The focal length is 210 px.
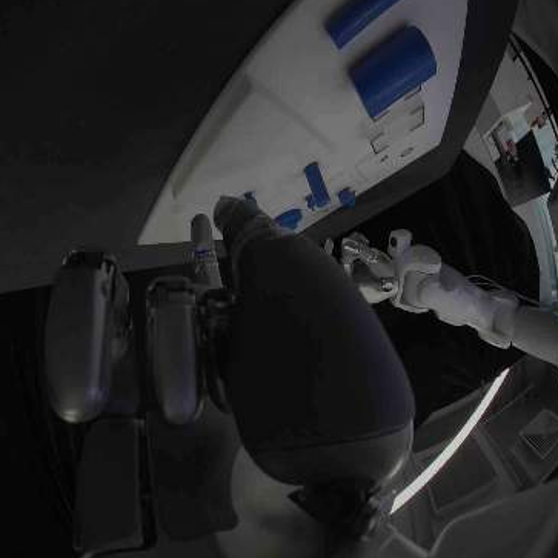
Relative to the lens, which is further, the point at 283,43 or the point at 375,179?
the point at 375,179

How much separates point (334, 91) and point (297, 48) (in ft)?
0.18

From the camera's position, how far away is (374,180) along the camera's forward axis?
0.37 metres

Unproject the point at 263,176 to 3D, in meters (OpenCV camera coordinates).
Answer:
(-0.014, -0.081, 0.192)

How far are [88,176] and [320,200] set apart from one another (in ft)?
0.71

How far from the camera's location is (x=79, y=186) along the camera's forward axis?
0.364 feet

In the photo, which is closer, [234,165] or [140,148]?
[140,148]

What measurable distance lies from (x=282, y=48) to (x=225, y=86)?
4.2 cm

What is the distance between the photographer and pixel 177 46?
74 millimetres

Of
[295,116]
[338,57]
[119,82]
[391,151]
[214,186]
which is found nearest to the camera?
[119,82]

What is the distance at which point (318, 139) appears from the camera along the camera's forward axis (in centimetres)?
17.6

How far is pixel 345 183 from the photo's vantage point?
1.048 feet

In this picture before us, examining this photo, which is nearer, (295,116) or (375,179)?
(295,116)

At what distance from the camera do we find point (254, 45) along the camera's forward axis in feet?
0.30

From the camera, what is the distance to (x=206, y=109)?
0.397 feet

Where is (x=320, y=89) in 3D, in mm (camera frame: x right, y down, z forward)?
(36, -115, 132)

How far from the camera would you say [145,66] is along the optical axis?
73mm

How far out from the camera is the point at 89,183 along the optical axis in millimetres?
116

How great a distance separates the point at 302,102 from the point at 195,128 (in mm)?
84

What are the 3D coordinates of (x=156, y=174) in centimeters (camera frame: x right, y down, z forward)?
(-10.8, -7.4, 15.2)

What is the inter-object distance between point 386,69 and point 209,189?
164mm

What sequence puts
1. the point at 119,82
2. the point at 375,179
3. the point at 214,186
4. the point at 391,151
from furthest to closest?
1. the point at 375,179
2. the point at 391,151
3. the point at 214,186
4. the point at 119,82

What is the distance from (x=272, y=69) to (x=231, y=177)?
0.09 m
